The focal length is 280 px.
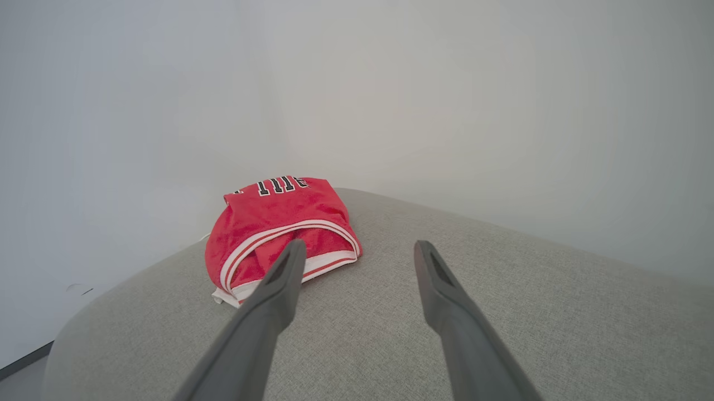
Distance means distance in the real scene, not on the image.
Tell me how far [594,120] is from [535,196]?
5.93 inches

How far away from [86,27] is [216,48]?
330mm

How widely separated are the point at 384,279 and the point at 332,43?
627 millimetres

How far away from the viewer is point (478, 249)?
1.030ft

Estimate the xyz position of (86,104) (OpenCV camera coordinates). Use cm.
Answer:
(-67.9, -29.3, 65.6)

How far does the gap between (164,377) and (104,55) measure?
2.634ft

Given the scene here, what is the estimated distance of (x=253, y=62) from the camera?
0.91 meters

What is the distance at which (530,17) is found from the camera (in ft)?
1.32

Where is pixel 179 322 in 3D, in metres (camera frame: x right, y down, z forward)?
(-0.200, 0.114, 0.303)

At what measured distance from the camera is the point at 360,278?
30.0 centimetres

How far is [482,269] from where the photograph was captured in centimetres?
28.2

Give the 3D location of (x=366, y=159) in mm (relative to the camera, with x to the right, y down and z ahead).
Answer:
(24, -172, 755)

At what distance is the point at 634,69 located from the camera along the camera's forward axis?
34.9 centimetres

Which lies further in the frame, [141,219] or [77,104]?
[141,219]

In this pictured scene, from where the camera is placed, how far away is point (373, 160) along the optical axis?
0.74 m

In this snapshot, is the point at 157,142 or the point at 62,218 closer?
the point at 62,218

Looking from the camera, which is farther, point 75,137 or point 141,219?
point 141,219

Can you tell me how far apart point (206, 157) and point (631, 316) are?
104.2 cm

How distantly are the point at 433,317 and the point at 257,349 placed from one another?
2.04 inches

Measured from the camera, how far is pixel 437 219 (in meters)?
0.40

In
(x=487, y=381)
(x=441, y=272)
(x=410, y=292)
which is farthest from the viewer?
(x=410, y=292)

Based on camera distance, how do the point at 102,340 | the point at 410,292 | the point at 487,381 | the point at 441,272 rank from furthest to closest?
the point at 102,340
the point at 410,292
the point at 441,272
the point at 487,381

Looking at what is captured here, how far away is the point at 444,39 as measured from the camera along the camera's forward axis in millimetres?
495
